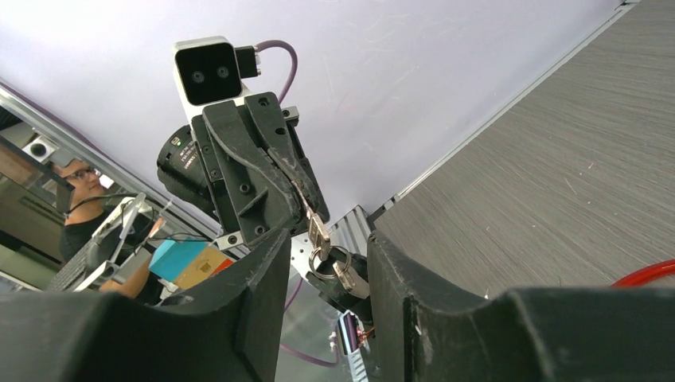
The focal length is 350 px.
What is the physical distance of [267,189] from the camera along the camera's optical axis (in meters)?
0.191

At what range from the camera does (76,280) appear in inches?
25.37

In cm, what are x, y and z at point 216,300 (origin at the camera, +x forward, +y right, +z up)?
(7.3, -2.5, -2.2)

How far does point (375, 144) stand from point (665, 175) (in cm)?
49.7

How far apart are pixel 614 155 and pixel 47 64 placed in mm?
926

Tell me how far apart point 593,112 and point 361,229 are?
1.558 ft

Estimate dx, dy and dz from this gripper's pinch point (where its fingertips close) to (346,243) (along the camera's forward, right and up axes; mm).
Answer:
(643, 34, -92)

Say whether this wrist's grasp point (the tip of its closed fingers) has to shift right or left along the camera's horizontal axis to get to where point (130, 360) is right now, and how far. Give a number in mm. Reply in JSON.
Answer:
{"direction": "left", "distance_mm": 19}

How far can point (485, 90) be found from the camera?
0.776 m

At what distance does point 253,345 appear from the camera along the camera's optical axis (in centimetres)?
7.8

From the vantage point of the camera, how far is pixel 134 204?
2.275 ft

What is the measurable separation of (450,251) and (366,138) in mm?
329

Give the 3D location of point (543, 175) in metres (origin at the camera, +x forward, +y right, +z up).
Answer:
(0.537, 0.330, 0.031)

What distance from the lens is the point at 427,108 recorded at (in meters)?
0.773

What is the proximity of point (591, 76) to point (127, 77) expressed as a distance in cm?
83.9

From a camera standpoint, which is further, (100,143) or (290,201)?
(100,143)

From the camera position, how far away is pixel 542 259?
452 mm

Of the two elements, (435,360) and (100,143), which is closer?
(435,360)

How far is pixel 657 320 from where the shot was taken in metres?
0.032

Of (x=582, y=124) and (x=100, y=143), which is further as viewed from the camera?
(x=100, y=143)

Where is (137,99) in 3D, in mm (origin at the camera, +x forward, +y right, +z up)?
(658, -378, 186)

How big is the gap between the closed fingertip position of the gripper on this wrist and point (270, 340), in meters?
0.057

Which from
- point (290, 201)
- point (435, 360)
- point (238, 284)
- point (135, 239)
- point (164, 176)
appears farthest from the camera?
point (135, 239)

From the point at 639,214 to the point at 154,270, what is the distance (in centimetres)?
91.6

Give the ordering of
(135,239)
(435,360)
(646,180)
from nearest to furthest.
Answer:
(435,360) → (646,180) → (135,239)

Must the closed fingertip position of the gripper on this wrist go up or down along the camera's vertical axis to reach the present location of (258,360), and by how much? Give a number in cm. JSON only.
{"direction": "down", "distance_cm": 2.2}

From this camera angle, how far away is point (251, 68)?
27.0cm
